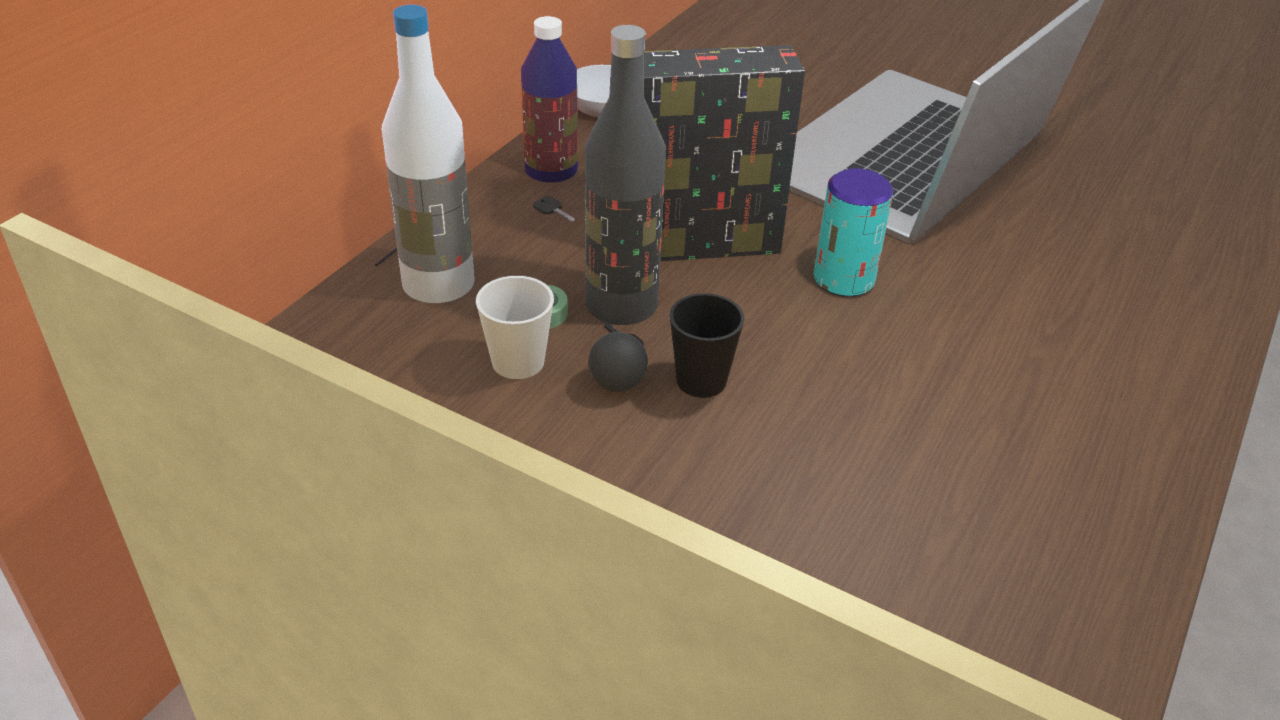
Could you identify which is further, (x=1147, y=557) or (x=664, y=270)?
(x=664, y=270)

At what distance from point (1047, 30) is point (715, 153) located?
0.390m

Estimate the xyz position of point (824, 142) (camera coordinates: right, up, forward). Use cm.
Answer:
(22.9, 27.0, 146.0)

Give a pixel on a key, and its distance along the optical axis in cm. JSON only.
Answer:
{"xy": [551, 207], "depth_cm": 135.0}

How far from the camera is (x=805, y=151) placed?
1443 millimetres

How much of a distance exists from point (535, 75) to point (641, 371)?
408 mm

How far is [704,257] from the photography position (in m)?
1.288

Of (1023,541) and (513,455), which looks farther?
(1023,541)

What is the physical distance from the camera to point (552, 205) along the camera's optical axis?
135.3 centimetres

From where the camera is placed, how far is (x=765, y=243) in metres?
1.288

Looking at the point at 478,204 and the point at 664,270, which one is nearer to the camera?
the point at 664,270

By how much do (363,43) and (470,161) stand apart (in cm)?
36.2

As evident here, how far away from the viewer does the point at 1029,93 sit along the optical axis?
1.348 meters

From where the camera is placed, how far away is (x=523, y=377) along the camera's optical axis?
3.718 feet

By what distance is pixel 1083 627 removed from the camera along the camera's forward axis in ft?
3.061

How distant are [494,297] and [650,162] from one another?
0.198 metres

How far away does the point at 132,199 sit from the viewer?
1356mm

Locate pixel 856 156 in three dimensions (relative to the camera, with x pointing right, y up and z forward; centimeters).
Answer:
(26.5, 24.9, 143.8)
